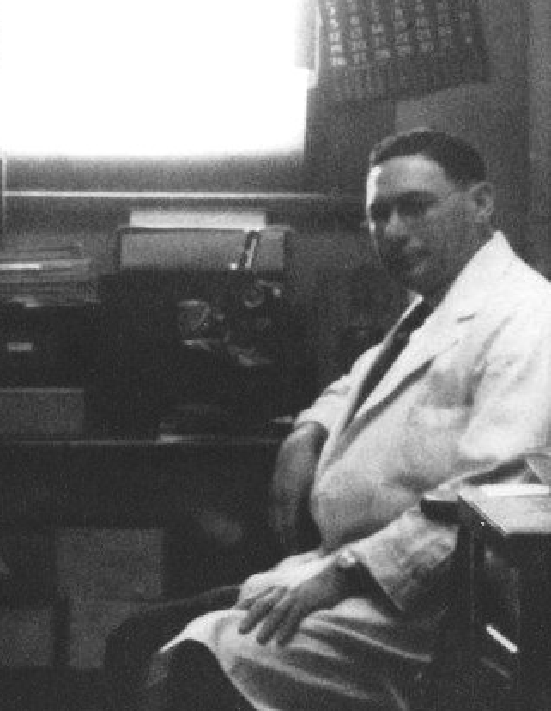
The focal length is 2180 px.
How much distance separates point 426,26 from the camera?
224 inches

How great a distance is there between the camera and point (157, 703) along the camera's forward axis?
3.61m

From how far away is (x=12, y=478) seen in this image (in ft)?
17.4

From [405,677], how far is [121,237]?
2.38 m

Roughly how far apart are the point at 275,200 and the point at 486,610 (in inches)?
123

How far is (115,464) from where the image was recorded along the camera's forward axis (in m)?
5.21

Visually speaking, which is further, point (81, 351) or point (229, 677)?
point (81, 351)

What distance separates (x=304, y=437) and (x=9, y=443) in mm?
1163

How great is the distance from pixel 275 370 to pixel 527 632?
2.75 m

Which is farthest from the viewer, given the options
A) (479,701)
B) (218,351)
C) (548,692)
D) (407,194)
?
(218,351)

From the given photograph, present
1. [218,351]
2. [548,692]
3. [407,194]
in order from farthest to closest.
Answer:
[218,351], [407,194], [548,692]

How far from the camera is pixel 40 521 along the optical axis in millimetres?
5352

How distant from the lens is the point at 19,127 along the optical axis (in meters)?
6.07

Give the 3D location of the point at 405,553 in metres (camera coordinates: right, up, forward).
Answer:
(0.21, -0.32, 3.53)

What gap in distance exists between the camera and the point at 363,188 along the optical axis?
5.94 m

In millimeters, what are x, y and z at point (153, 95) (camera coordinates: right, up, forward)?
(-341, 726, 6127)

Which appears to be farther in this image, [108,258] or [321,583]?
[108,258]

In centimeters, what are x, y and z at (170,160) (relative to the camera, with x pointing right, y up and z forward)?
(-29, 54, 611)

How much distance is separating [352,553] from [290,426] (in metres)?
1.71

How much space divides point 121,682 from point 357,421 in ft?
2.11

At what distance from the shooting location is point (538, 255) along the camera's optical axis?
5482mm

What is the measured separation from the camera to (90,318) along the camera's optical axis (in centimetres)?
549

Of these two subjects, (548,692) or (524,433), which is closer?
(548,692)
